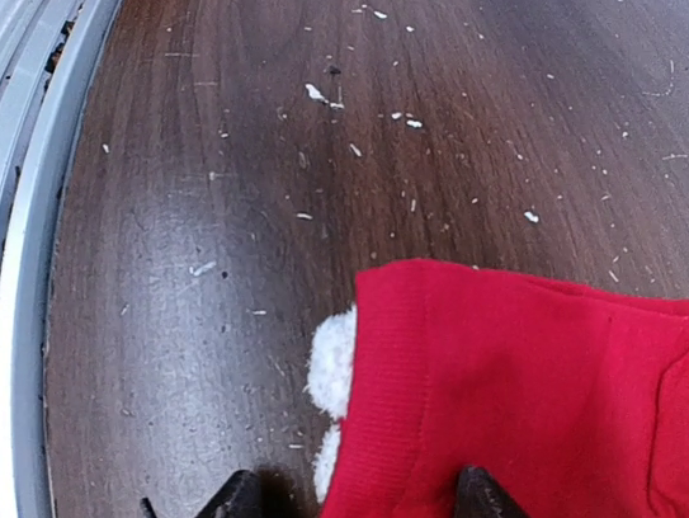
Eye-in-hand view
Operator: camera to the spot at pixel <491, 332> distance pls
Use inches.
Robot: 3.9 inches
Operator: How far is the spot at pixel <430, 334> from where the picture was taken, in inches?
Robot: 3.7 inches
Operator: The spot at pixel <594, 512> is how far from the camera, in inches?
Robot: 3.3 inches
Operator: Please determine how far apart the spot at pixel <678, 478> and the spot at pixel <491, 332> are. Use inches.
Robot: 2.8 inches
